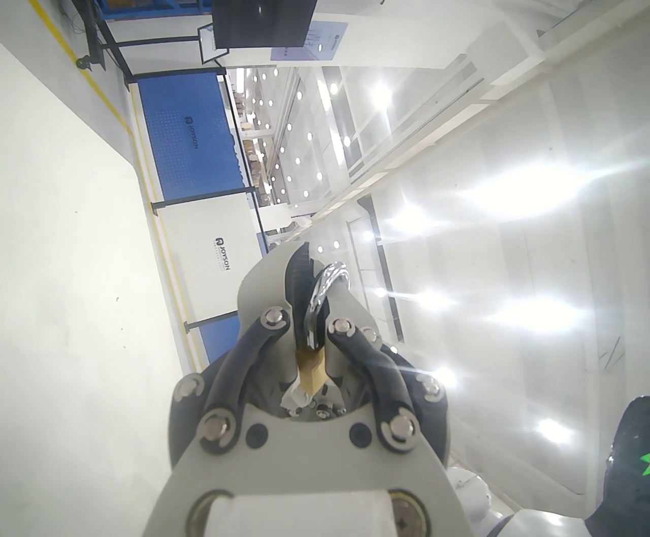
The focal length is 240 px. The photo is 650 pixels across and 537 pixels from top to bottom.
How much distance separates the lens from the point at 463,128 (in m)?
4.51

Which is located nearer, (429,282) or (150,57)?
(150,57)

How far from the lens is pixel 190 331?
2862 millimetres

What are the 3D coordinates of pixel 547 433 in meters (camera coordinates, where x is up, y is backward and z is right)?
(-3.264, -4.353, 4.584)

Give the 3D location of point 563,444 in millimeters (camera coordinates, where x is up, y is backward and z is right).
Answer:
(-3392, -4122, 4762)

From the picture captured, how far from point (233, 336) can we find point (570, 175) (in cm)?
545.2

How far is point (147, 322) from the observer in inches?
17.47

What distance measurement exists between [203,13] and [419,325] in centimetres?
687.8

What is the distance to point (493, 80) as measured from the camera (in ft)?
10.76

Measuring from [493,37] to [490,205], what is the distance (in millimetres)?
2627

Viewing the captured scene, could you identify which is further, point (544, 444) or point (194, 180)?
point (544, 444)

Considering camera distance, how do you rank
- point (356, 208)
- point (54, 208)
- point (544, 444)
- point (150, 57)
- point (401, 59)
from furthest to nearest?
point (356, 208) → point (544, 444) → point (401, 59) → point (150, 57) → point (54, 208)

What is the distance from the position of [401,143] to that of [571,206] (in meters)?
3.24

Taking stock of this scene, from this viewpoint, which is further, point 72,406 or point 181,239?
point 181,239

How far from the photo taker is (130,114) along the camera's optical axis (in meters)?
2.57

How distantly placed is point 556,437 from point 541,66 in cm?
649.5

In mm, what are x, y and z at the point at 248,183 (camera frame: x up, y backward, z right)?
(1035, -2981, -829)

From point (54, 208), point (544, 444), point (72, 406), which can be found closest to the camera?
point (72, 406)

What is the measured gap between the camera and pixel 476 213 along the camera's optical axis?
473.1 centimetres

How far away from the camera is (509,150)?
4070 millimetres

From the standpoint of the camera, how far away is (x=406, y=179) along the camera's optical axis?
577.1cm

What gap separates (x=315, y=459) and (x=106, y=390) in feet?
1.12

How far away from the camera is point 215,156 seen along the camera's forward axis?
112.25 inches
